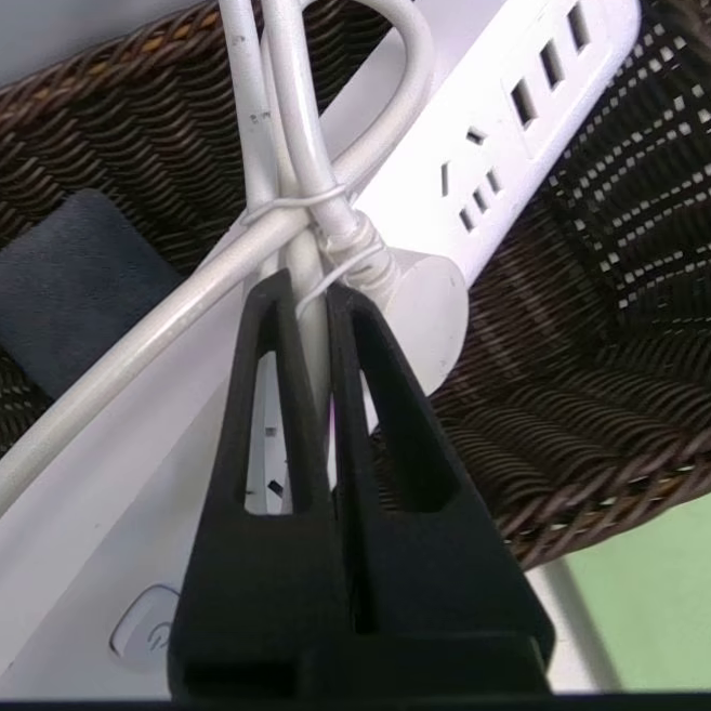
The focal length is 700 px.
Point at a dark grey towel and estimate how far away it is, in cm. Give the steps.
Pixel: (77, 279)
Opposite edges: (4, 348), (133, 227)
Span in pixels = sqrt((133 - 4)^2 + (348 - 227)^2) = 177 px
Real span ≈ 6.5 cm
Distance from the camera = focal length * real span / span in pixels = 700 * 6.5 / 177 = 25.7 cm
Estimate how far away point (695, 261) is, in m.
0.24
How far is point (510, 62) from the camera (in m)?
0.18
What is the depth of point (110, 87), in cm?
23.5
